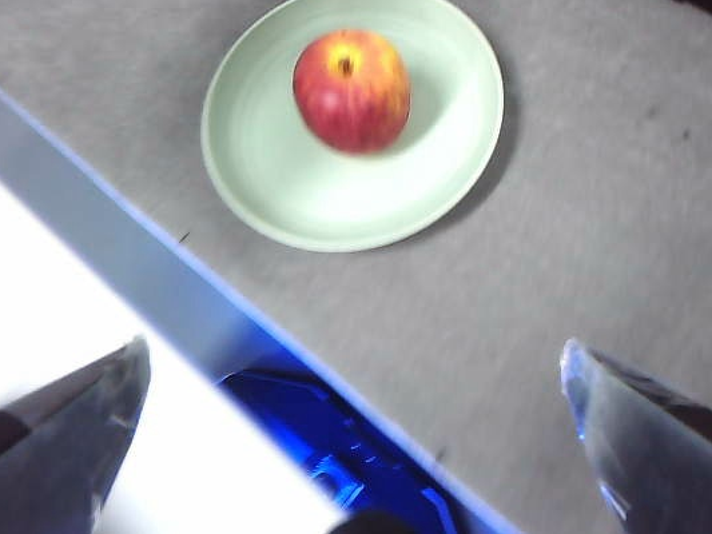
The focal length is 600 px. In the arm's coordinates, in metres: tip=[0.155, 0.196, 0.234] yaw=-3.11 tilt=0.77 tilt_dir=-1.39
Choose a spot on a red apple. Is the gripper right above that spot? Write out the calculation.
Red apple: at (351, 79)
Going straight down, the gripper lands at: (412, 438)
Gap right in the image ≈ -0.026 m
Gap up in the image ≈ 0.188 m
Image right, in the arm's axes = (cos(yaw), sin(yaw)) = (cos(-3.11), sin(-3.11)) = (-1.000, -0.032)
Image up, in the arm's axes = (-sin(yaw), cos(yaw)) = (0.032, -1.000)
Move = gap right × image right + gap up × image up = -0.026 × (-1.000, -0.032) + 0.188 × (0.032, -1.000) = (0.032, -0.187) m
Target = tip + move = (0.155, 0.196) + (0.032, -0.187) = (0.187, 0.009) m
Length of the move = √(0.032² + (-0.187)²) = 0.190 m
Lined up (within 0.02 m)? 0.190 ≥ 0.02, so no
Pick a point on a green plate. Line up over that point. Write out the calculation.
Green plate: at (306, 195)
Going straight down, the gripper lands at: (412, 438)
Gap right in the image ≈ -0.066 m
Gap up in the image ≈ 0.152 m
Image right, in the arm's axes = (cos(yaw), sin(yaw)) = (cos(-3.11), sin(-3.11)) = (-1.000, -0.032)
Image up, in the arm's axes = (-sin(yaw), cos(yaw)) = (0.032, -1.000)
Move = gap right × image right + gap up × image up = -0.066 × (-1.000, -0.032) + 0.152 × (0.032, -1.000) = (0.071, -0.150) m
Target = tip + move = (0.155, 0.196) + (0.071, -0.150) = (0.226, 0.046) m
Length of the move = √(0.071² + (-0.150)²) = 0.166 m
Lined up already (within 0.02 m)? 0.166 ≥ 0.02, so no
